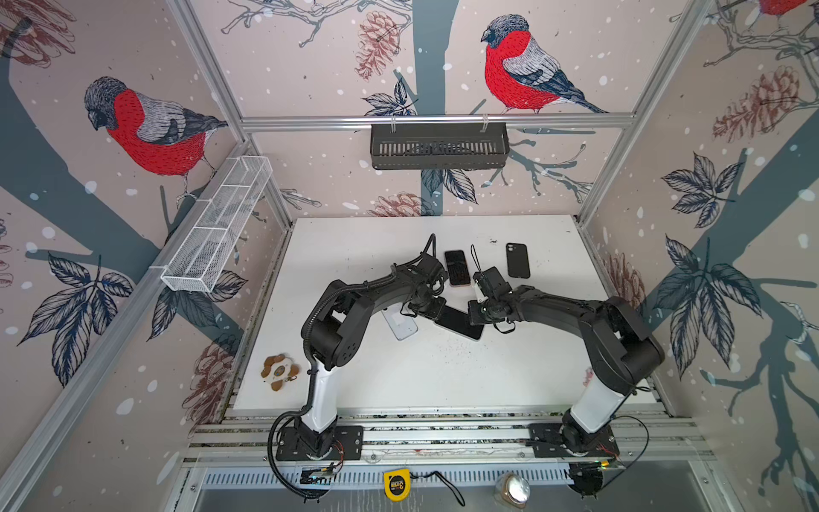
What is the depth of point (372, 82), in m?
0.89
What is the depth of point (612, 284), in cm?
108.9
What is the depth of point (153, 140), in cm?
67.0
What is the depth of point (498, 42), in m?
0.81
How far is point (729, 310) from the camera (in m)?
0.66
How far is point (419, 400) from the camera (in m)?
0.82
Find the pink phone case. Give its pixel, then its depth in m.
(459, 272), 1.085 m
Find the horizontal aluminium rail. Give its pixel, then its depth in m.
(442, 120), 0.972 m
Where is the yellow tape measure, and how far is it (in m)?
(393, 480), 0.682 m
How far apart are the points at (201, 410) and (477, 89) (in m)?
1.15
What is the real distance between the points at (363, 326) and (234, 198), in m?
0.60
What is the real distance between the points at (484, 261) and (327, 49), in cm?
79.6
